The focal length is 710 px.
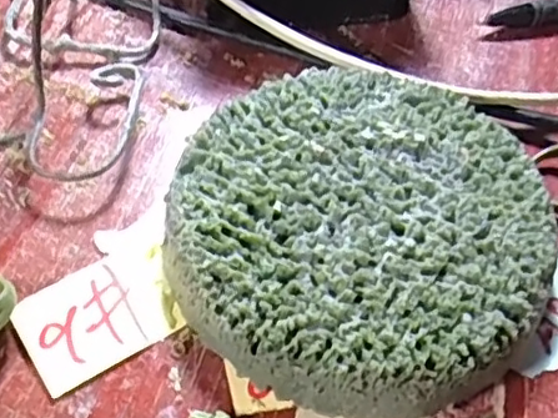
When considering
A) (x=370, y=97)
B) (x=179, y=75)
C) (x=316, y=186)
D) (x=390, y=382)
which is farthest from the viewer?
(x=179, y=75)

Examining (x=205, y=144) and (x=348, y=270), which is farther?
(x=205, y=144)

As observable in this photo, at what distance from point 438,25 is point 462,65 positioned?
0.070 feet

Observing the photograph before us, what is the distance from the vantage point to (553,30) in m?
0.275

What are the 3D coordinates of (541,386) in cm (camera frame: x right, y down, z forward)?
(6.8, 4.6, 19.1)

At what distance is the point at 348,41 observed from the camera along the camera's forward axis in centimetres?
26.5

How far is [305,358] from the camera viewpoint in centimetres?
17.0

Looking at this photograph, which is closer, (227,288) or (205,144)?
(227,288)

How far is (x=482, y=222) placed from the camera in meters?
0.189

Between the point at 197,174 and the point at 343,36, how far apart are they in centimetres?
10.1

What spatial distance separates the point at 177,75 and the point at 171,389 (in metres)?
0.114

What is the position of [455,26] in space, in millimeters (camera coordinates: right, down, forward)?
(65, -68, 273)

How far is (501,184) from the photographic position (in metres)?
0.200

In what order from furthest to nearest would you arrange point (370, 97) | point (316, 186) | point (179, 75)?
point (179, 75), point (370, 97), point (316, 186)

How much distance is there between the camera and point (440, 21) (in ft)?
0.900

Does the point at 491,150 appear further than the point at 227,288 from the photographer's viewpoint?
Yes

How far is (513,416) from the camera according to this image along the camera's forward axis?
185mm

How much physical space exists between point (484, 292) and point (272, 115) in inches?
3.03

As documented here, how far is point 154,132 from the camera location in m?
0.232

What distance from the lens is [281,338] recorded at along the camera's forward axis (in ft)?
0.558

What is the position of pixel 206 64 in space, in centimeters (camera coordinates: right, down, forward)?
(-2.6, -5.1, 25.3)

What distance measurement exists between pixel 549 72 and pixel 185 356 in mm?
168

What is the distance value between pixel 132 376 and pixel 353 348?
0.058 m
